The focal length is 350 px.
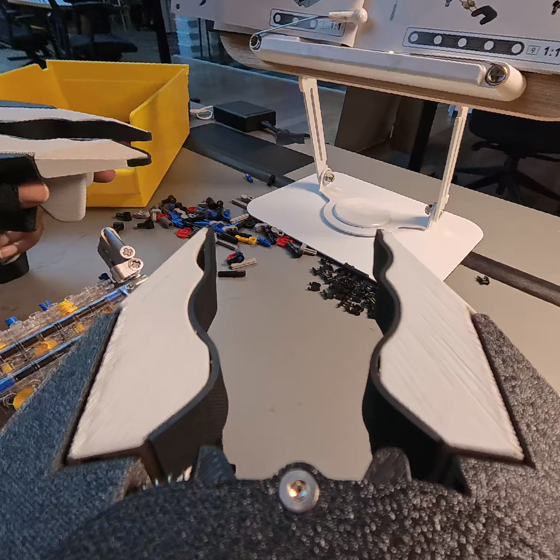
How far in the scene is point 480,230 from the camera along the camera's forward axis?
36.0cm

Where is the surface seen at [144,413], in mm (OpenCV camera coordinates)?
(-26, 26, 69)

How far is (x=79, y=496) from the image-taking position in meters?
0.058

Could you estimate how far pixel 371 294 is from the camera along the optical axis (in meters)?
0.284

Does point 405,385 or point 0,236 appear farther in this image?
point 0,236

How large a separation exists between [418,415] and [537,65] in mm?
232

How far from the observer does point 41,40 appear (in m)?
3.690

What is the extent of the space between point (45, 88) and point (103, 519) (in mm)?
651

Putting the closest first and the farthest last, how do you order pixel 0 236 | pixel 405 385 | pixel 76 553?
pixel 76 553 < pixel 405 385 < pixel 0 236

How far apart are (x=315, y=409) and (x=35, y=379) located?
14.1 centimetres

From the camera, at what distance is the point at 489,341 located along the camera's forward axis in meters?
0.081

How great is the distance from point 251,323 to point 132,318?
0.175m

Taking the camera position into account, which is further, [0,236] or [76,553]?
[0,236]

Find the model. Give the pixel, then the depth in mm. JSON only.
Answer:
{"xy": [33, 338], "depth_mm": 168}

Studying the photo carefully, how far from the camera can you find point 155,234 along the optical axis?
358 mm

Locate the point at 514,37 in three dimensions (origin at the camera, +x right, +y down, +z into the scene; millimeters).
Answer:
(140, -145, 194)

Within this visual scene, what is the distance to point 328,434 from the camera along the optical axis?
19.9 cm

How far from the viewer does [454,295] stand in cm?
9.6
